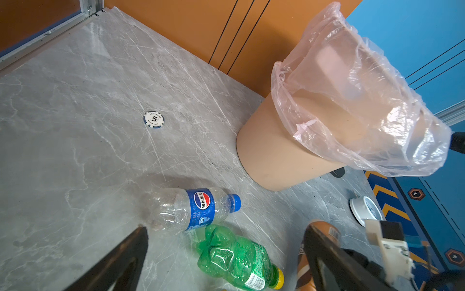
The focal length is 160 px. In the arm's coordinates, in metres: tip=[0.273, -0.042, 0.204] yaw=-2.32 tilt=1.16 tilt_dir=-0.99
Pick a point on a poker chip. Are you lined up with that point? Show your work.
Poker chip: at (154, 119)
Spot straight below the gripper: (156, 258)
Offset right in the picture ~ -0.059 m
Offset up in the picture ~ 0.220 m
Picture right, in the arm's axes = (cos(yaw), sin(yaw)) = (cos(-2.32), sin(-2.32)) = (-0.681, -0.732)
Picture up, in the arm's axes = (-sin(yaw), cos(yaw)) = (0.732, -0.681)
Move = offset right * picture right + offset up * picture up = -0.059 * (-0.681, -0.732) + 0.220 * (0.732, -0.681) = (0.201, -0.107) m
New position = tip + move = (0.273, -0.042) + (0.201, -0.107) = (0.474, -0.149) m
Distance to move = sqrt(0.201**2 + (-0.107)**2) = 0.228 m
Lined up (within 0.02 m)? 0.228 >= 0.02, so no
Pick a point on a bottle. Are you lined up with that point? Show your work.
Bottle: at (183, 209)
Spot straight below the gripper: (156, 258)
Offset right in the picture ~ 0.010 m
Offset up in the picture ~ 0.048 m
Picture right, in the arm's axes = (cos(yaw), sin(yaw)) = (cos(-2.32), sin(-2.32)) = (-0.681, -0.732)
Picture up, in the arm's axes = (-sin(yaw), cos(yaw)) = (0.732, -0.681)
Move = offset right * picture right + offset up * picture up = 0.010 * (-0.681, -0.732) + 0.048 * (0.732, -0.681) = (0.028, -0.040) m
New position = tip + move = (0.273, -0.042) + (0.028, -0.040) = (0.301, -0.082) m
Distance to move = sqrt(0.028**2 + (-0.040)**2) = 0.049 m
Lined up (within 0.02 m)? 0.049 >= 0.02, so no
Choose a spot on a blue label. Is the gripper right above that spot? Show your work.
Blue label: at (201, 197)
Spot straight below the gripper: (156, 258)
Offset right in the picture ~ 0.036 m
Offset up in the picture ~ 0.069 m
Picture right, in the arm's axes = (cos(yaw), sin(yaw)) = (cos(-2.32), sin(-2.32)) = (-0.681, -0.732)
Picture up, in the arm's axes = (-sin(yaw), cos(yaw)) = (0.732, -0.681)
Move = offset right * picture right + offset up * picture up = 0.036 * (-0.681, -0.732) + 0.069 * (0.732, -0.681) = (0.026, -0.073) m
New position = tip + move = (0.273, -0.042) + (0.026, -0.073) = (0.299, -0.115) m
Distance to move = sqrt(0.026**2 + (-0.073)**2) = 0.077 m
Lined up (within 0.02 m)? 0.077 >= 0.02, so no
